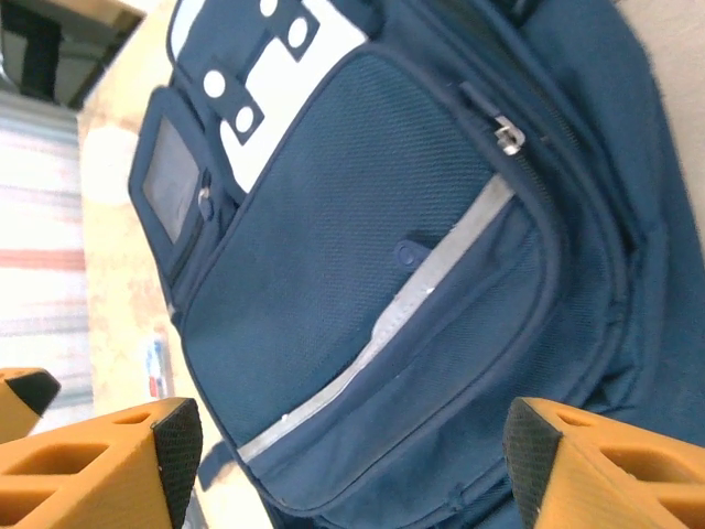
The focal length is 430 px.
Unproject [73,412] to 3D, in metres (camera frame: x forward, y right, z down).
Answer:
(0.677, -0.447, 0.237)

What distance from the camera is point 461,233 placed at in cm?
16.0

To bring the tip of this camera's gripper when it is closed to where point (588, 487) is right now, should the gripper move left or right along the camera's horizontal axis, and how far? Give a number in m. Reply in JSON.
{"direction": "right", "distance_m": 0.034}

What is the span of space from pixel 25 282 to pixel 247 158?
0.621 meters

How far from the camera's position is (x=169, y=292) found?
348 millimetres

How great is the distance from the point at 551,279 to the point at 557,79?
86 millimetres

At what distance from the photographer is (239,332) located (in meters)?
0.259

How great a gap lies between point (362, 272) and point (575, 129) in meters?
0.105

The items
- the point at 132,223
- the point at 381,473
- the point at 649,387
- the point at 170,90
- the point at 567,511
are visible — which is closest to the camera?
the point at 567,511

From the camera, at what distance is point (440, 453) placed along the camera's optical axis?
0.190 metres

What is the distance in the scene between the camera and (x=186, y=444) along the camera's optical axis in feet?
0.288

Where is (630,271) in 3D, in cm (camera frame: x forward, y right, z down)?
(15.2, 9.8, 0.3)

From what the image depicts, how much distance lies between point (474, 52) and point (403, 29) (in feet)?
0.119

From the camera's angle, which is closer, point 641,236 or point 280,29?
point 641,236

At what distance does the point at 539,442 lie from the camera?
0.079 m

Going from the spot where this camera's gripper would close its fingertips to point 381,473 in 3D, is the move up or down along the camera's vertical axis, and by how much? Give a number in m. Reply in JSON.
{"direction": "down", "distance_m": 0.064}

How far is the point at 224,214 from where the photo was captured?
11.08 inches

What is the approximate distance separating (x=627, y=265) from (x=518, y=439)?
97 millimetres

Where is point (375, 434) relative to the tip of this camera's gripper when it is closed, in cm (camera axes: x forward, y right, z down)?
(10.7, 0.9, 4.4)

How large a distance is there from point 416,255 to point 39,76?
3.048 meters

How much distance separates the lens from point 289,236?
0.227 m

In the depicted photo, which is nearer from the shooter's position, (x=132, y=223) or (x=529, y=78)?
(x=529, y=78)

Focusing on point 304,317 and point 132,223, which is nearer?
point 304,317

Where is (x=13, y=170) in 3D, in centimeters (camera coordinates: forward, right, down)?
(69.1, -55.3, -15.1)

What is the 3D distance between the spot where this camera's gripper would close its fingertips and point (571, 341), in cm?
10.2

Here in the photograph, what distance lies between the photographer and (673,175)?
159 mm

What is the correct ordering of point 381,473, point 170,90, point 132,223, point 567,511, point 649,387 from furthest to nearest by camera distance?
point 132,223, point 170,90, point 381,473, point 649,387, point 567,511
